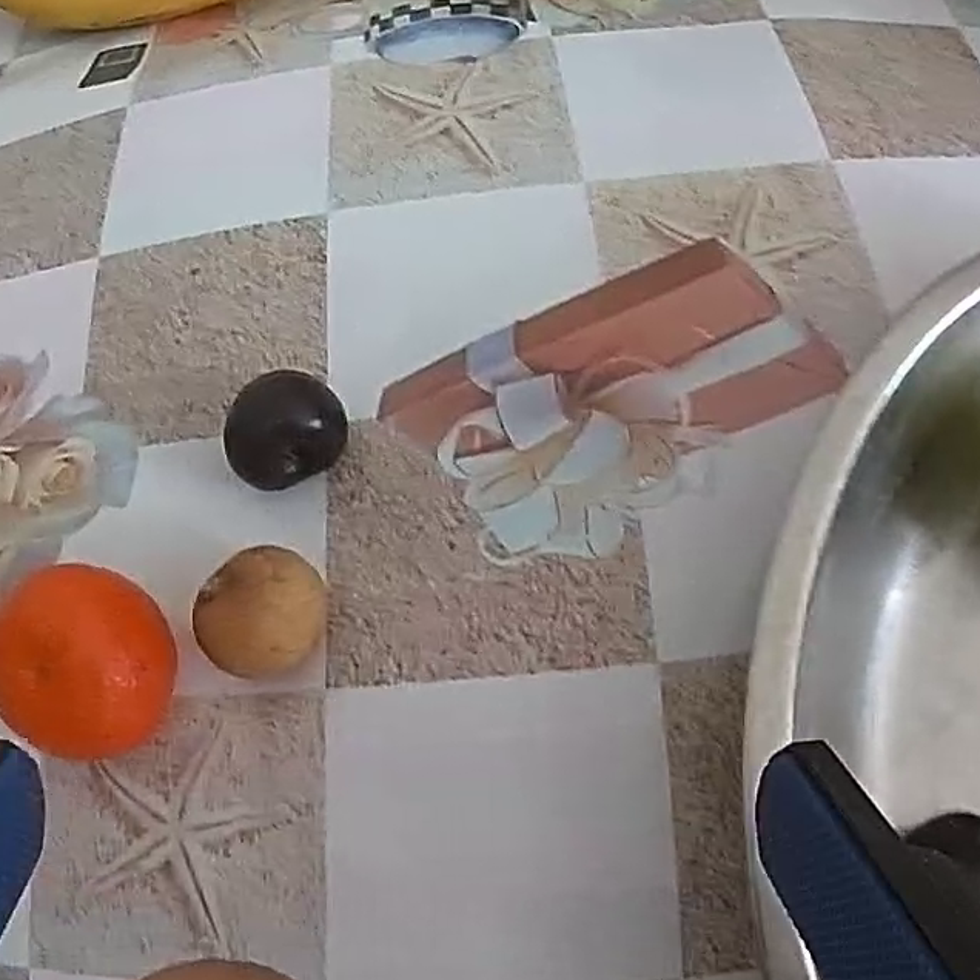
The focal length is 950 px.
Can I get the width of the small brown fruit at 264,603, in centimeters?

2.7

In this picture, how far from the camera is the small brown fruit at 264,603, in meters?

0.176

